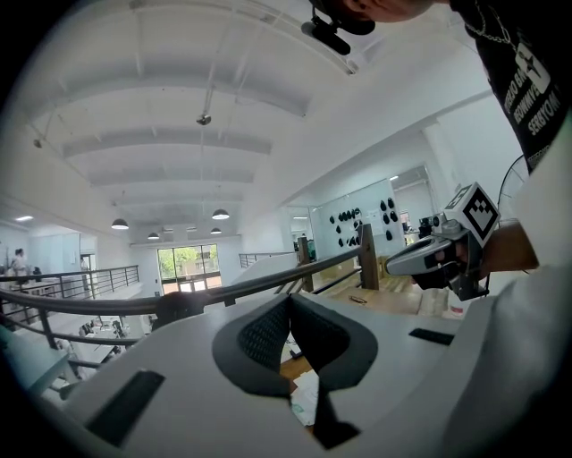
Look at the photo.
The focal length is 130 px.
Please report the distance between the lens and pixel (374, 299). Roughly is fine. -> 0.7 meters
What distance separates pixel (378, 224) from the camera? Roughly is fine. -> 3.0 meters
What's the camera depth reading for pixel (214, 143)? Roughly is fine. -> 2.6 meters
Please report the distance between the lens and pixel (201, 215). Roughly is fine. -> 5.2 meters
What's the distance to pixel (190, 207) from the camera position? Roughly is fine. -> 5.0 meters
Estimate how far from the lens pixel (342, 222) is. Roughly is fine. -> 3.9 meters
